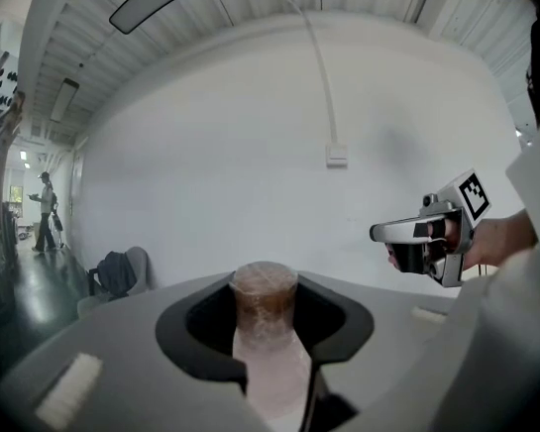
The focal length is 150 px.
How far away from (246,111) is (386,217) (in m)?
0.841

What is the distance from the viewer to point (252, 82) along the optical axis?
63.5 centimetres

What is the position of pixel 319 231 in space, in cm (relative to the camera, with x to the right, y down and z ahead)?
(21.1, 6.8, 62.3)

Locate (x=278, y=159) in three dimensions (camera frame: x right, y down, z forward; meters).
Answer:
(0.041, -0.255, 0.637)

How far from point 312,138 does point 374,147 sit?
0.281m

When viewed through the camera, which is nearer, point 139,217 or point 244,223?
point 244,223

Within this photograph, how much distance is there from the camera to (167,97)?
0.772 m

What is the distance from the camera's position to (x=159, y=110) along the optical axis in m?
0.795

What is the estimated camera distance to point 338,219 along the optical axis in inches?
23.72

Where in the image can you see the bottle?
[266,315]

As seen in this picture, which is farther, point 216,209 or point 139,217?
point 139,217

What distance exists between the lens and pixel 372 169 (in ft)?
1.816

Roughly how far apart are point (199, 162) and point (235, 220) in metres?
0.381

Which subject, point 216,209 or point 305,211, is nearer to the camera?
point 305,211

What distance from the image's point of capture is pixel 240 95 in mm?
655

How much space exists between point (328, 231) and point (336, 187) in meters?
0.188

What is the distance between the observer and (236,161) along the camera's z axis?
0.683 metres

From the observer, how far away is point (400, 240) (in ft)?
0.541
